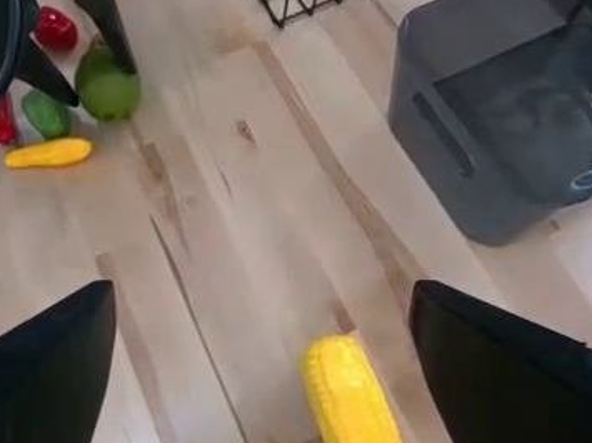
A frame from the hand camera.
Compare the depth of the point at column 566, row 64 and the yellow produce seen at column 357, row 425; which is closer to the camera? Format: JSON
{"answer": "yellow produce seen at column 357, row 425"}

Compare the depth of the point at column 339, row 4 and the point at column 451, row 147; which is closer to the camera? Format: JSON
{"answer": "point at column 451, row 147"}

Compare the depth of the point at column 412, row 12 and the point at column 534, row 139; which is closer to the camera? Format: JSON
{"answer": "point at column 412, row 12"}

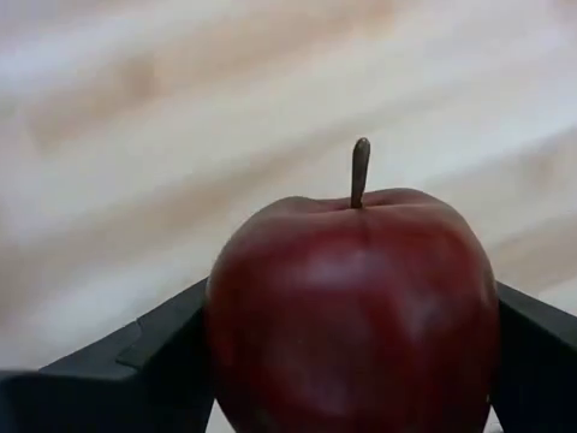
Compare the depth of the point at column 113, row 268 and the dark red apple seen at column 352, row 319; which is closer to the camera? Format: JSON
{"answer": "dark red apple seen at column 352, row 319"}

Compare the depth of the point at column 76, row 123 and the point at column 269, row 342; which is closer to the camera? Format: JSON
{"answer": "point at column 269, row 342"}

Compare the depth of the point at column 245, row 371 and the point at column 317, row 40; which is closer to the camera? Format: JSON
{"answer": "point at column 245, row 371"}

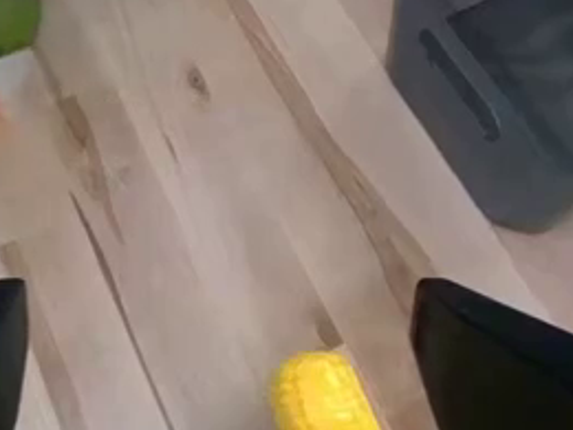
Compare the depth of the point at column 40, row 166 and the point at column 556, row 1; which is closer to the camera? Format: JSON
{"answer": "point at column 40, row 166"}

